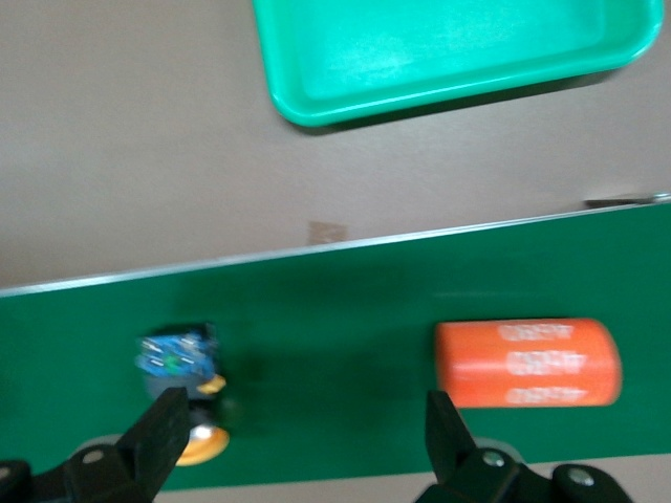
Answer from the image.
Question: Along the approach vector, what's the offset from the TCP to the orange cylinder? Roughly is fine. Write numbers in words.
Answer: five centimetres

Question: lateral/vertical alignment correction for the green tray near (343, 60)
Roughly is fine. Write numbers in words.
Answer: right by two centimetres, then up by eighteen centimetres

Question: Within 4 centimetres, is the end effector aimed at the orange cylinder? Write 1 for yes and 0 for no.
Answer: 0

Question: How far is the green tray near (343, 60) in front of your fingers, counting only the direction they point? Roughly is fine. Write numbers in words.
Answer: fifteen centimetres

